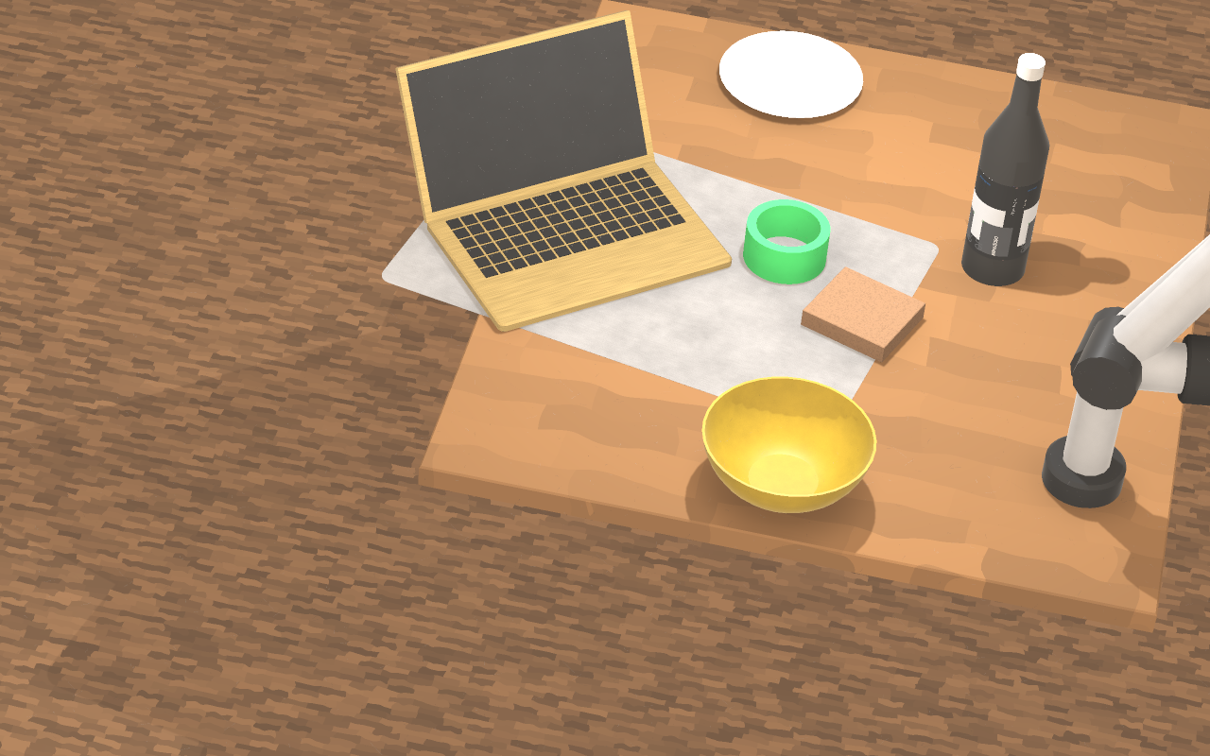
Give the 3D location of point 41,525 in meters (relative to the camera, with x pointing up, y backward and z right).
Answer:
(-0.198, -4.243, -0.755)

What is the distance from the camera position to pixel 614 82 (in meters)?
3.81

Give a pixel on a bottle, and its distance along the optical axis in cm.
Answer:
(1009,184), 363.1 cm

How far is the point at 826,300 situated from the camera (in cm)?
365.8

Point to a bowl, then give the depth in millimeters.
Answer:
(788, 443), 3498 millimeters

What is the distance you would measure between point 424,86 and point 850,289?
55.0cm

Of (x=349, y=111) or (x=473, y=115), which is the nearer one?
(x=473, y=115)

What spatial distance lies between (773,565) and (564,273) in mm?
752

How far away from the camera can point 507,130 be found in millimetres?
3757

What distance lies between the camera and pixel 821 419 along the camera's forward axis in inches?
137.49

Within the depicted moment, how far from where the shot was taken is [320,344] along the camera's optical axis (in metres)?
4.55

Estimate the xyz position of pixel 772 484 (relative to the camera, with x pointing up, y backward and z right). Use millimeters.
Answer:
(-116, -3454, 183)

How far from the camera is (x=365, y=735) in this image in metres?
4.00

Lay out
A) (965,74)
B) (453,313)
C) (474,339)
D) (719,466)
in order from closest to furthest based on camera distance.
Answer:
(719,466) < (474,339) < (965,74) < (453,313)

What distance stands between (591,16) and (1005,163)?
1674 millimetres

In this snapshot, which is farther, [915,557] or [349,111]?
[349,111]

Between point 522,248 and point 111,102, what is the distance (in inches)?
55.98

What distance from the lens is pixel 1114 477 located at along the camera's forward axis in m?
3.45

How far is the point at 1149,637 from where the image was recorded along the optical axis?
421.8 cm
